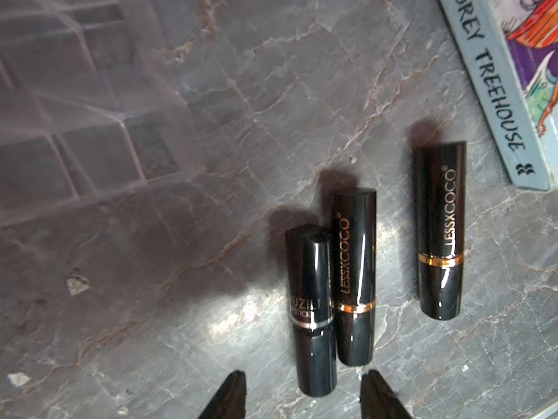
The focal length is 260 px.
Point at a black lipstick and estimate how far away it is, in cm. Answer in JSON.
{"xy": [308, 239], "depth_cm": 10.6}
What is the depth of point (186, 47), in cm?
9.6
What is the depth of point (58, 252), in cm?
10.4
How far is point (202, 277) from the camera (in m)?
0.119
